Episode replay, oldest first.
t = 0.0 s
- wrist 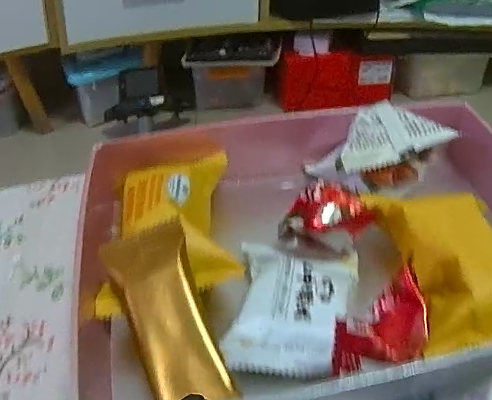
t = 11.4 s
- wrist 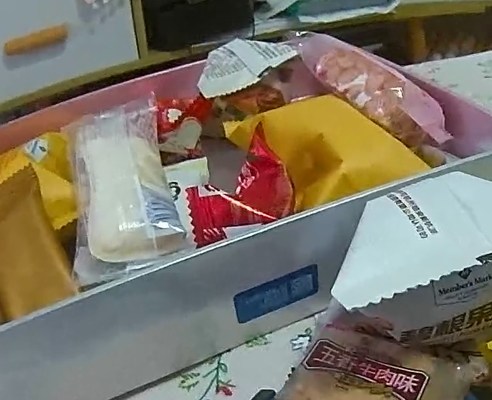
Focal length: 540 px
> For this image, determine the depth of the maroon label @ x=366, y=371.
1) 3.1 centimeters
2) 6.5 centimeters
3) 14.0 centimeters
3
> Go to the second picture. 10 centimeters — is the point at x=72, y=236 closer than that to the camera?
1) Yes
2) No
2
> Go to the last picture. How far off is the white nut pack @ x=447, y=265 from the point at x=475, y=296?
1.8 centimeters
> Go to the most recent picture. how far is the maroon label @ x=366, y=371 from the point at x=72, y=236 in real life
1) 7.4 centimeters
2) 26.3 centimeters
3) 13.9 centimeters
3
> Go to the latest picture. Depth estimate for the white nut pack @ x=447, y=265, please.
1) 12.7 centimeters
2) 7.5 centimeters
1
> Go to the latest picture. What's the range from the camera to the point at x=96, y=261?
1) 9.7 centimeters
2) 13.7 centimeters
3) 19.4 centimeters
3
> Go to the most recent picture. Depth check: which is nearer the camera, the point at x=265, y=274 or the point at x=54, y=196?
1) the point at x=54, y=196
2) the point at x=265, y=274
2
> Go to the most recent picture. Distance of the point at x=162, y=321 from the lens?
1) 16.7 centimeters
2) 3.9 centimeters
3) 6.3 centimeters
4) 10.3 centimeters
1
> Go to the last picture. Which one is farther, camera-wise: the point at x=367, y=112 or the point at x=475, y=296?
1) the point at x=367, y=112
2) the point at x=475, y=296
1
